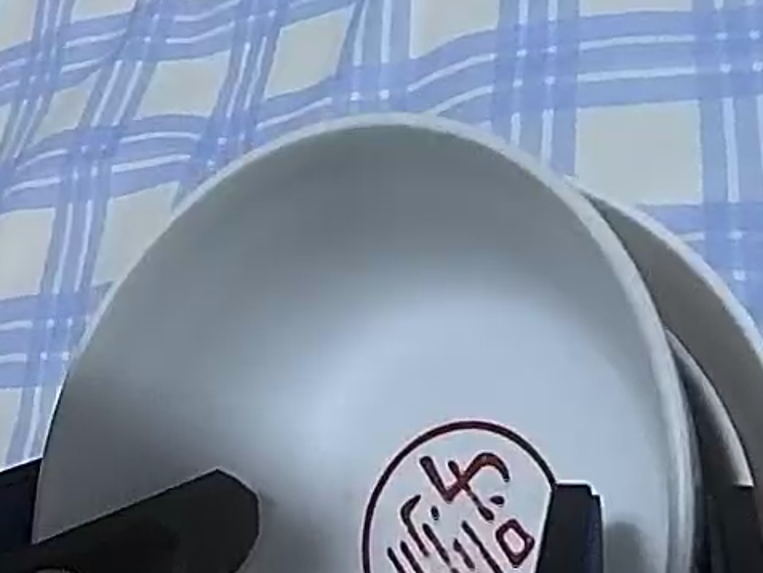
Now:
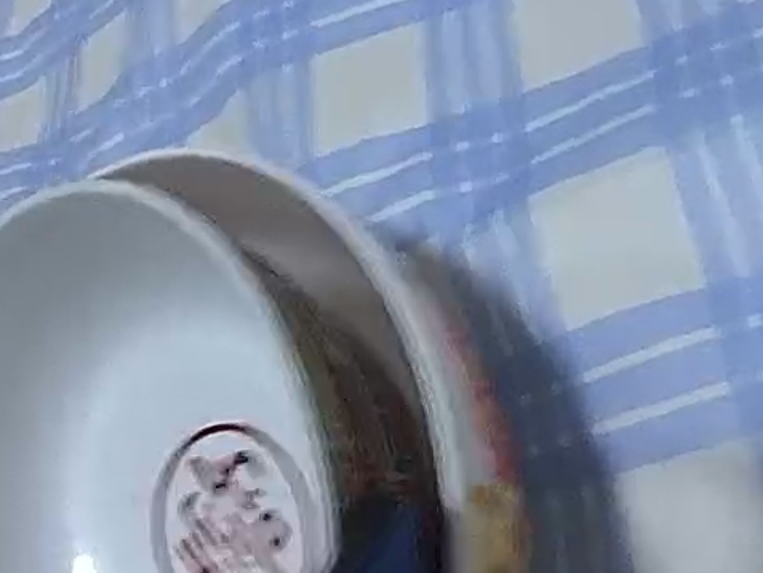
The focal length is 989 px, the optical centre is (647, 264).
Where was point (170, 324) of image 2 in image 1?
[456, 347]
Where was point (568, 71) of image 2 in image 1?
out of view
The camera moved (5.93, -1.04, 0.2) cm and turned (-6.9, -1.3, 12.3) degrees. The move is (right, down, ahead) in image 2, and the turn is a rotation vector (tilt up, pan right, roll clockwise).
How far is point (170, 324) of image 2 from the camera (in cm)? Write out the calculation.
In image 1: (456, 347)
Lens distortion: too large to triangulate
Depth by eye ~ 16.3 cm
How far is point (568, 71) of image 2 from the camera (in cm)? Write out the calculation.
In image 1: out of view, so can't triangulate
Depth by eye ~ 20.7 cm
